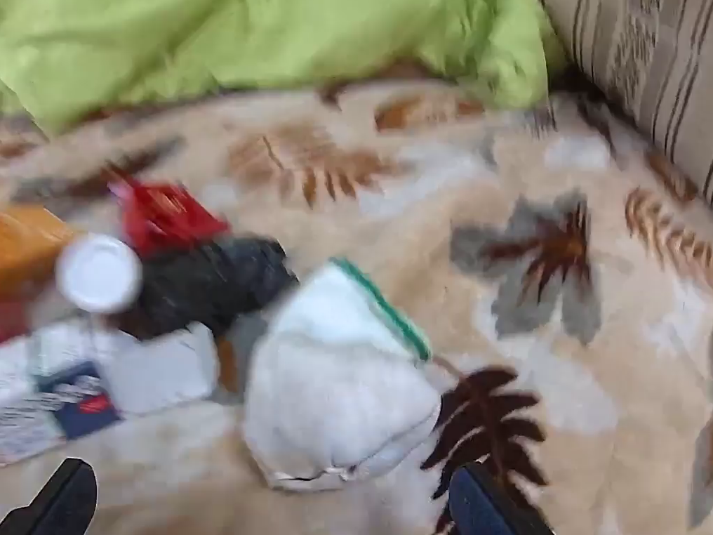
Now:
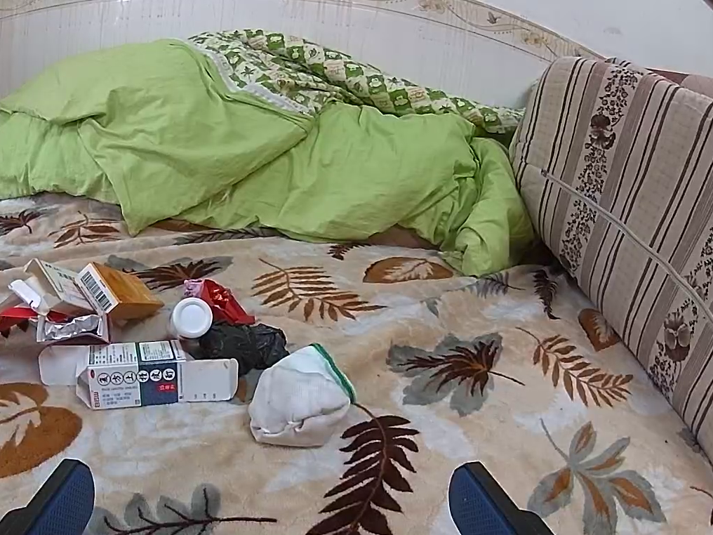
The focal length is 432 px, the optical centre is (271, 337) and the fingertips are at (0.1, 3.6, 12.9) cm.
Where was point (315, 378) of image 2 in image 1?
[362, 363]
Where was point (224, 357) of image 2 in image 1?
[180, 328]
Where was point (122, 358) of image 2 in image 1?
[10, 379]
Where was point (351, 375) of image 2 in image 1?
[407, 302]
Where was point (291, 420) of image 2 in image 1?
[332, 465]
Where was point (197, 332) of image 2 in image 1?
[115, 302]
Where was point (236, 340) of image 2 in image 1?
[197, 287]
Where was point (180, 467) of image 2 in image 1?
out of view
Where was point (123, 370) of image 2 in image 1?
[14, 402]
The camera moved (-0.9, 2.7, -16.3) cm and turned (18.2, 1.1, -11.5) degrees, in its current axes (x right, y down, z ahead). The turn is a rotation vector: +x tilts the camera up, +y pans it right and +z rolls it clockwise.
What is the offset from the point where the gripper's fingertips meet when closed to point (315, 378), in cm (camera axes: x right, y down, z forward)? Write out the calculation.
Match in image 1: (362, 363)
Lens distortion: small
Corrected for the turn = (362, 363) rotated by (-18.2, -1.1, 11.5) degrees = (338, 526)
Parallax in y = 526 - 378 = 148 px
Pixels from centre = 526 - 337 = 189 px
Depth = (focal length * move down - pixels from centre * move ahead) / parallax = (432 * 2.7 - 189 * (-16.3)) / 148 = (1166.4 - (-3080.7)) / 148 = 4247.1 / 148 = 28.7 cm
Right of the camera = (x - centre x) * depth / focal length = (315 - 271) * 28.7 / 432 = 2.9 cm
Down from the camera = (y - centre y) * depth / focal length = (378 - 337) * 28.7 / 432 = 2.7 cm
From the fingertips = (right, down, depth) - fingertips = (2.9, 2.7, 28.7) - (0.1, 3.6, 12.9) = (2.8, -0.9, 15.8) cm
Would the fingertips close on that exact spot? no
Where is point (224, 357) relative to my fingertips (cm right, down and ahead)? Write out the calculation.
Match in image 1: (180, 328)
Lens distortion: small
Corrected for the turn = (180, 328) rotated by (-18.2, -1.1, 11.5) degrees = (157, 448)
Parallax in y = 448 - 357 = 91 px
Pixels from centre = 448 - 337 = 111 px
Depth = (focal length * move down - pixels from centre * move ahead) / parallax = (432 * 2.7 - 111 * (-16.3)) / 91 = (1166.4 - (-1809.3)) / 91 = 2975.7 / 91 = 32.7 cm
Right of the camera = (x - centre x) * depth / focal length = (224 - 271) * 32.7 / 432 = -3.6 cm
Down from the camera = (y - centre y) * depth / focal length = (357 - 337) * 32.7 / 432 = 1.5 cm
From the fingertips = (right, down, depth) - fingertips = (-3.6, 1.5, 32.7) - (0.1, 3.6, 12.9) = (-3.7, -2.1, 19.8) cm
Would the fingertips close on that exact spot? no
